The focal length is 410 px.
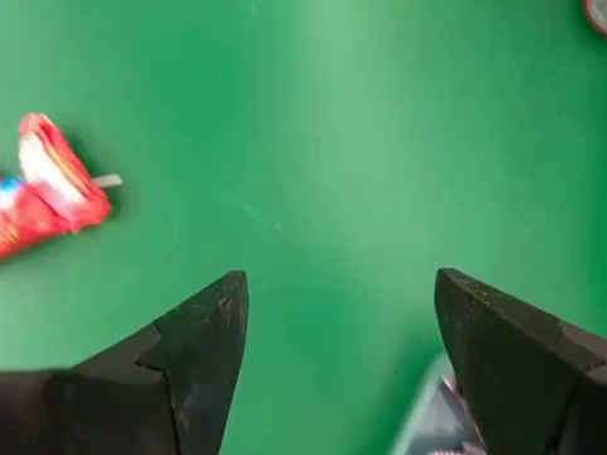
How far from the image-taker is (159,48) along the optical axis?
28.1 cm

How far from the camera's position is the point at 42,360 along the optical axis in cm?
25.3

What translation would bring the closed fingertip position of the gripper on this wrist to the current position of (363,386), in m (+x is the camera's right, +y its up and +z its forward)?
(0.026, -0.076, 0.136)

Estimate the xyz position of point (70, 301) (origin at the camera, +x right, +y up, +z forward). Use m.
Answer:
(-0.147, -0.047, 0.258)

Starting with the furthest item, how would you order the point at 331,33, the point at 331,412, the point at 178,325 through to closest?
the point at 331,33 > the point at 331,412 > the point at 178,325

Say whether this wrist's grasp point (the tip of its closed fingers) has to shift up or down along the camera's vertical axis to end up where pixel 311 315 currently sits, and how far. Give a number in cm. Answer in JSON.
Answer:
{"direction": "down", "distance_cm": 3.5}

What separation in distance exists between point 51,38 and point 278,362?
27.1 cm

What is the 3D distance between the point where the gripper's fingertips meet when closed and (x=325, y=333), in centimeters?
14.8

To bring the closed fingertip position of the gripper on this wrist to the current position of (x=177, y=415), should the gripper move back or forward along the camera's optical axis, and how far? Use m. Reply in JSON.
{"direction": "back", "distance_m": 0.046}

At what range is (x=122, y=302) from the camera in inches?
10.11

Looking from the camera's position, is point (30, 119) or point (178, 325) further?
point (30, 119)

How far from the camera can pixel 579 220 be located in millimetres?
255

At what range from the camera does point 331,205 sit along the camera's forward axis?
10.29 inches

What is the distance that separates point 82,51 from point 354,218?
22.0cm

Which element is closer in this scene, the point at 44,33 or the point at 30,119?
the point at 30,119

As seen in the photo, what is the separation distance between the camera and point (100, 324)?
25.5cm

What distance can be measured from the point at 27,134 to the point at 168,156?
0.09 metres

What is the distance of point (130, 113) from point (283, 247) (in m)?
0.14

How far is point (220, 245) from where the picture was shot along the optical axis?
0.26 meters

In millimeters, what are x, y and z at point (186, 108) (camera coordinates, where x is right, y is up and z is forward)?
(-78, 80, 274)

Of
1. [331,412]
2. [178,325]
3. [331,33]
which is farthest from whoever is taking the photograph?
[331,33]

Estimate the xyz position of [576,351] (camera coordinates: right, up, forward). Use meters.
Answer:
(0.042, -0.019, 0.064)

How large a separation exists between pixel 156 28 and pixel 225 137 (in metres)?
0.10

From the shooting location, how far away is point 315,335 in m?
0.25

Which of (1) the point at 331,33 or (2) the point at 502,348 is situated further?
(1) the point at 331,33

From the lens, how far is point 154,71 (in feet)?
0.91

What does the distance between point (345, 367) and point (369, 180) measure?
4.57 inches
